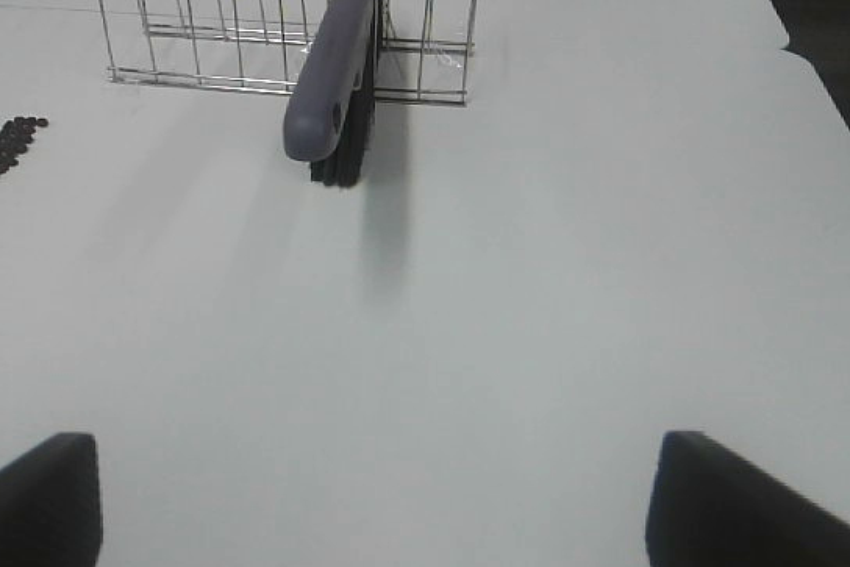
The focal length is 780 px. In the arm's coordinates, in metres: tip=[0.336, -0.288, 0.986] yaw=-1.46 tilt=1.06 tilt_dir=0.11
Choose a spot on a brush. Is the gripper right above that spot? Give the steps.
Brush: pixel (336, 53)
Spot straight below the gripper: below the picture
Error right in the picture ≈ -0.016 m
Error up in the picture ≈ 0.352 m
Picture right, in the arm's axes = (cos(yaw), sin(yaw)) = (cos(-1.46), sin(-1.46)) = (0.111, -0.994)
Picture up, in the arm's axes = (-sin(yaw), cos(yaw)) = (0.994, 0.111)
Move = error right * picture right + error up * picture up = -0.016 * (0.111, -0.994) + 0.352 * (0.994, 0.111) = (0.348, 0.055) m
Goal = tip + move = (0.336, -0.288) + (0.348, 0.055) = (0.684, -0.233) m
Distance to move = sqrt(0.348^2 + 0.055^2) = 0.352 m
Lined up (within 0.02 m)? 0.352 >= 0.02, so no
